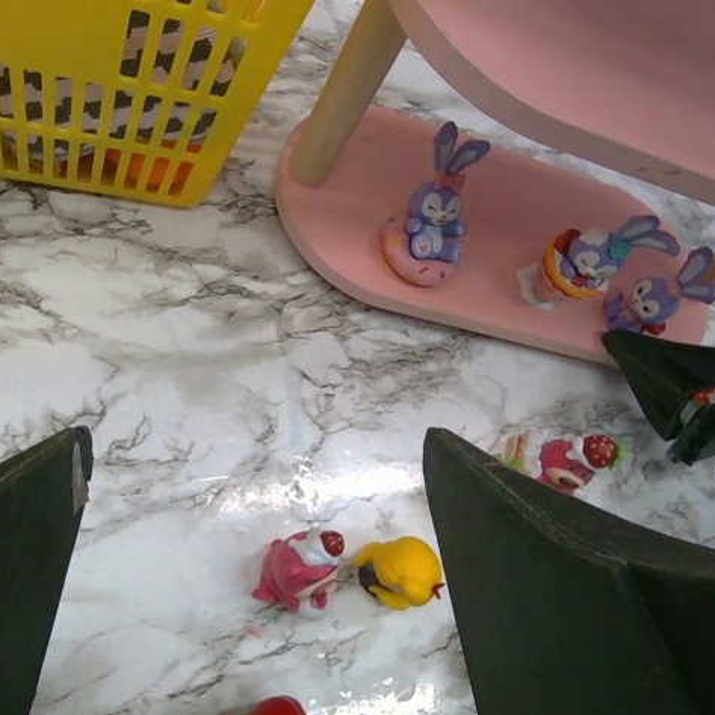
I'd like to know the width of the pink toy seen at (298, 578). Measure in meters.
0.040
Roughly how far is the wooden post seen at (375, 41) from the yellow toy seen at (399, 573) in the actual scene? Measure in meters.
0.285
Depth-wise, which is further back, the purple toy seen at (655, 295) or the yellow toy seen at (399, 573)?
purple toy
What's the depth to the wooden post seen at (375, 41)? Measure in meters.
0.314
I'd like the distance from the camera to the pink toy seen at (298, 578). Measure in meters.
0.297
